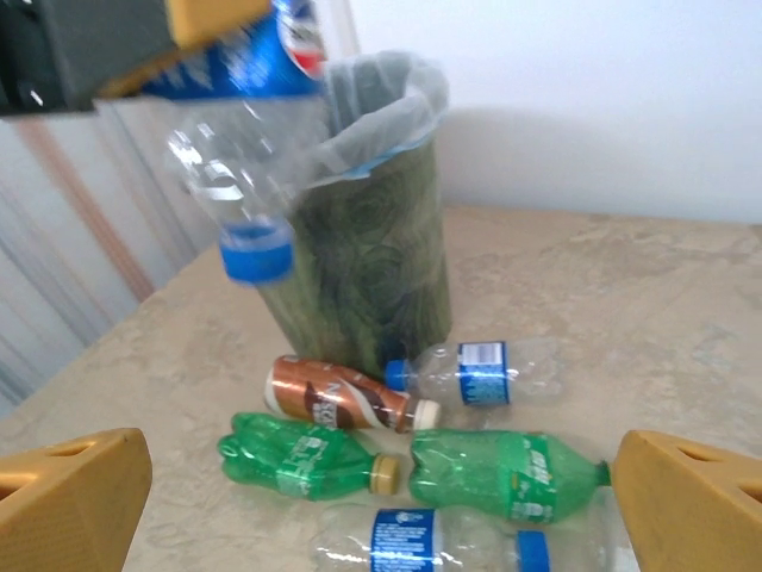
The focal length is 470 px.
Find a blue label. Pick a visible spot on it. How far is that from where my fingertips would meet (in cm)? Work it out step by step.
Where the fingertips would meet: pixel (381, 452), depth ≈ 9.4 cm
Blue label: pixel (403, 533), depth ≈ 30.7 cm
Forward = object depth - fingertip depth = 30.7 - 9.4 = 21.3 cm
Right of the fingertips ≈ 1.6 cm
Down from the fingertips ≈ 13.0 cm
Distance = √(forward² + right² + down²) = √(21.3² + 1.6² + 13.0²) = 25.0 cm
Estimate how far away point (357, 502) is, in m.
0.387
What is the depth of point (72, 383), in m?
0.611
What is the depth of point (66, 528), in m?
0.072
